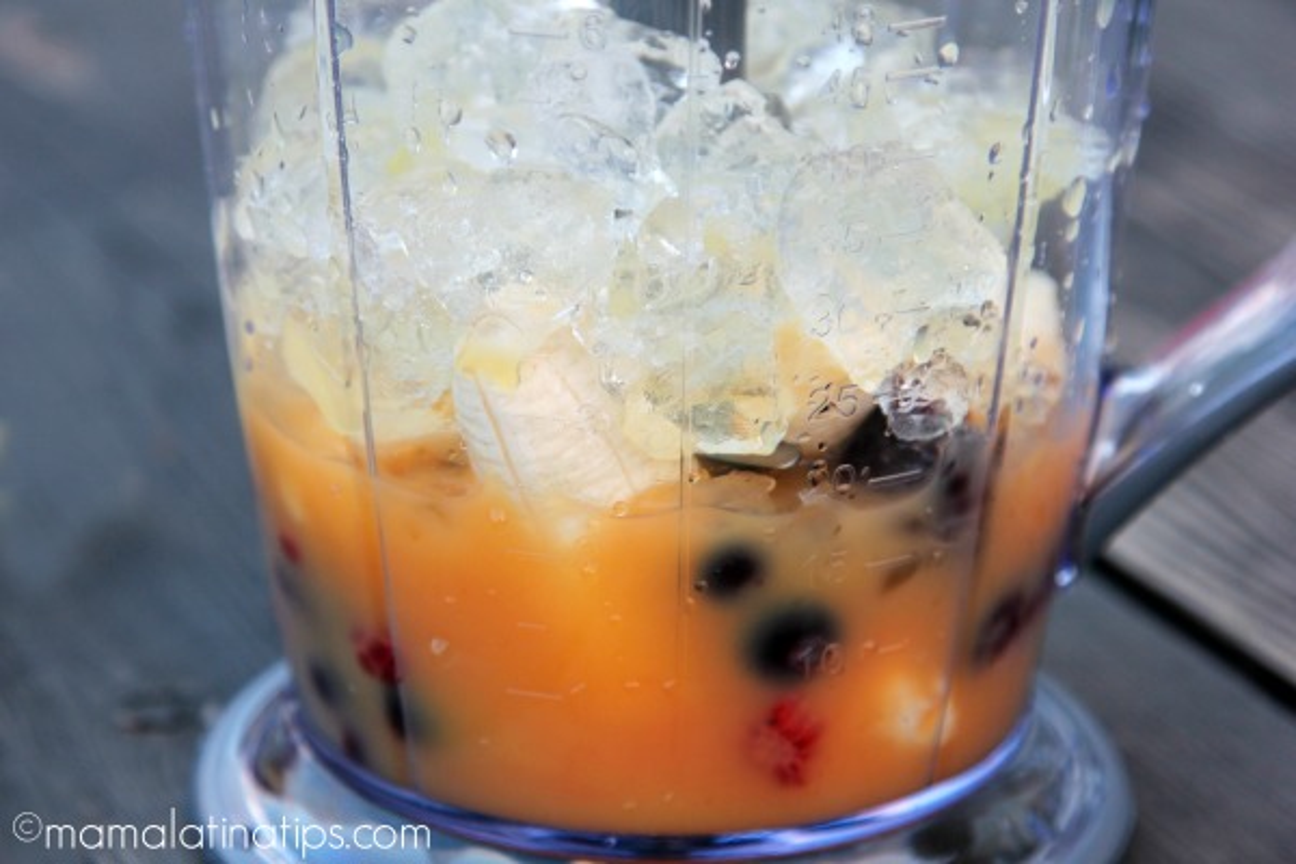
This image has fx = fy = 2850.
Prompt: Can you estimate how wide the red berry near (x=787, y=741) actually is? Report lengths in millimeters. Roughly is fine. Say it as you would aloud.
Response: twelve millimetres

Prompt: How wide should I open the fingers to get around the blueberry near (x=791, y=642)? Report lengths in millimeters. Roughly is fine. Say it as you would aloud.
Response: thirteen millimetres

